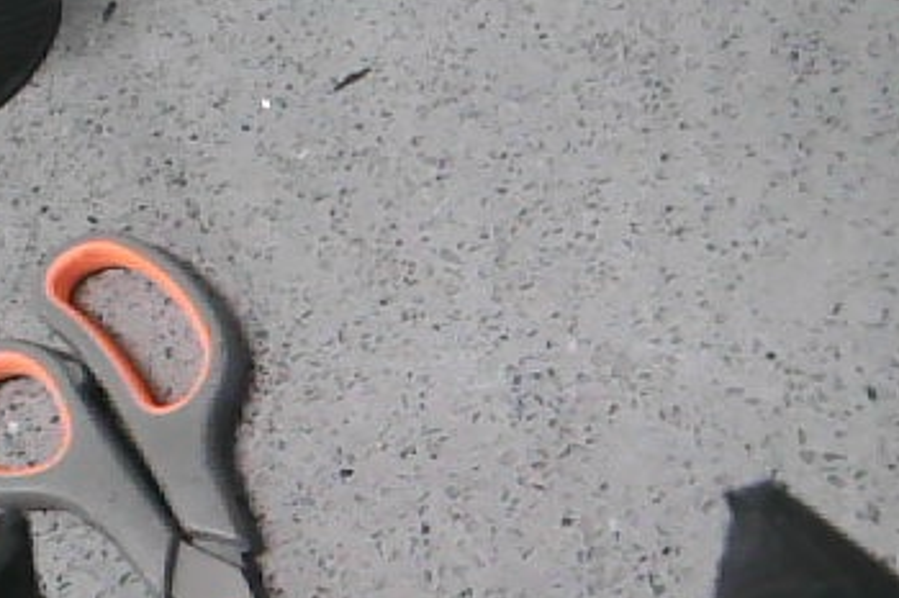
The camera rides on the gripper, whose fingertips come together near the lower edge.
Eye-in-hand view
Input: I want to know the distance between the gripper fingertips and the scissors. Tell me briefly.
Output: roughly 18.7 cm
